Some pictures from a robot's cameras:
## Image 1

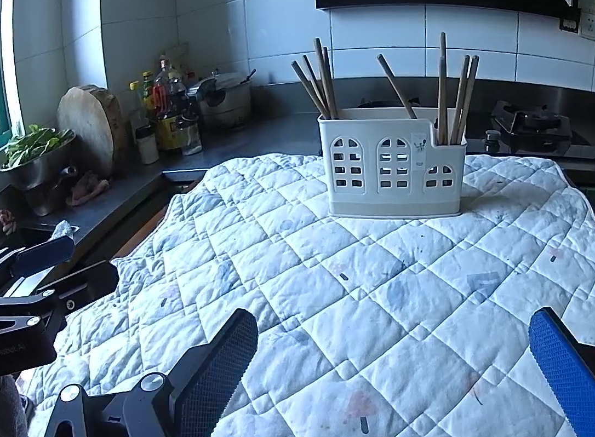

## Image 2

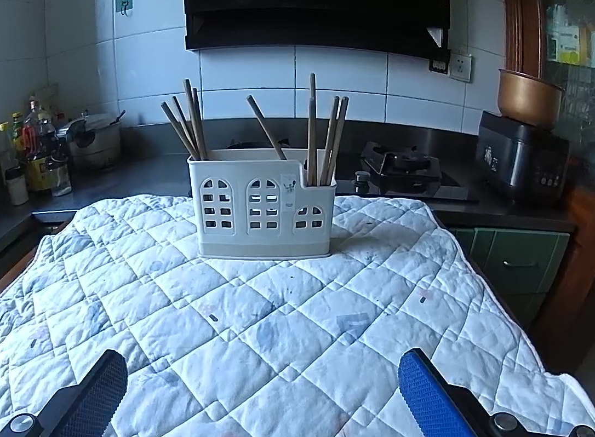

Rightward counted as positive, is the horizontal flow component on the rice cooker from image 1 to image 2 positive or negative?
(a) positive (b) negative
b
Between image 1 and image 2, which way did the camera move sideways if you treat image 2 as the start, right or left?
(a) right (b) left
b
